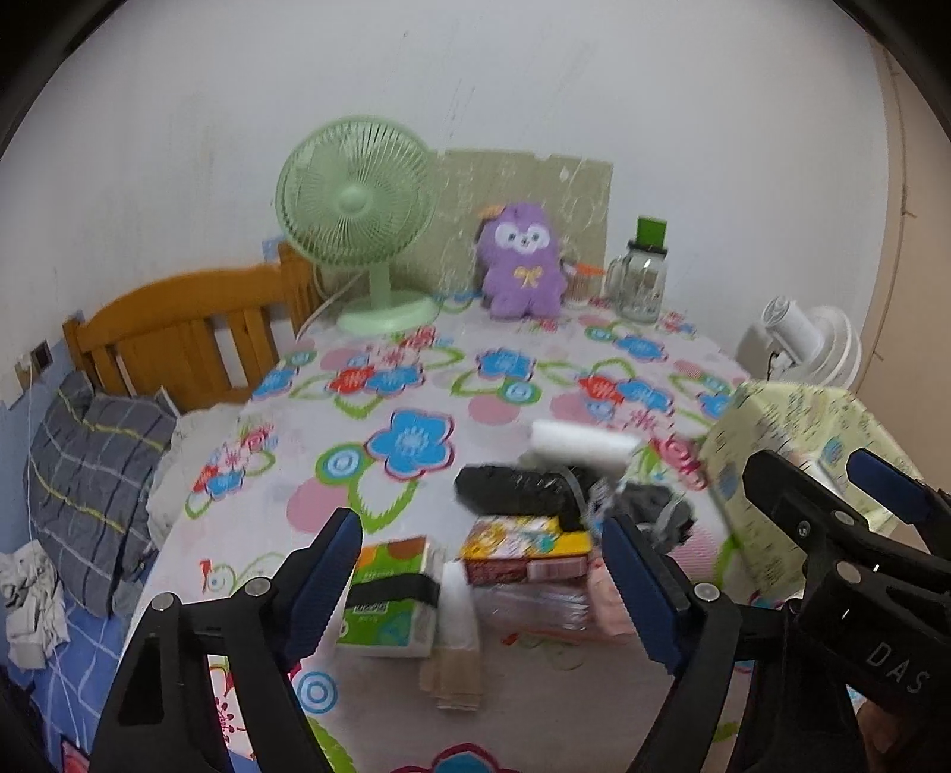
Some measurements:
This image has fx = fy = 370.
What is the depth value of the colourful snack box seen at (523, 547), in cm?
19
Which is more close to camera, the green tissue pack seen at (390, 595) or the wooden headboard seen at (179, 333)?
green tissue pack
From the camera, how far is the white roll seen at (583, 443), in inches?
9
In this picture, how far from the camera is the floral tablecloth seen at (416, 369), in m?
0.44
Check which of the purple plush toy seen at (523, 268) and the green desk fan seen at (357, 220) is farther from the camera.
purple plush toy
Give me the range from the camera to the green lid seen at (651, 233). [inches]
20
